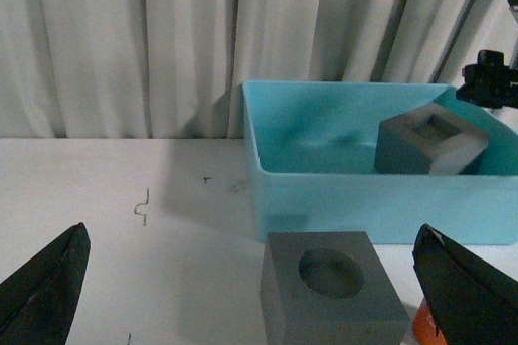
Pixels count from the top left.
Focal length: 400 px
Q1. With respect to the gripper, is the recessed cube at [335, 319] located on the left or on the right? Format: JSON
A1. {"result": "right"}

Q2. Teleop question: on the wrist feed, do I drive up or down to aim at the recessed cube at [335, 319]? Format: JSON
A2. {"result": "down"}

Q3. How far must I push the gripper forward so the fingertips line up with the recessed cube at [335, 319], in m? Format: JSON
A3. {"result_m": 0.103}

